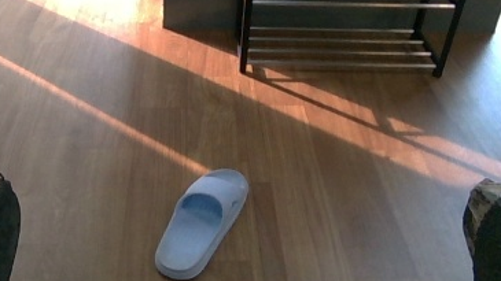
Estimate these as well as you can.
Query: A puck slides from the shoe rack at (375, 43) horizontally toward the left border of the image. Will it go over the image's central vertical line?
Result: yes
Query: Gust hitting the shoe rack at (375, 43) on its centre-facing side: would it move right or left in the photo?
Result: right
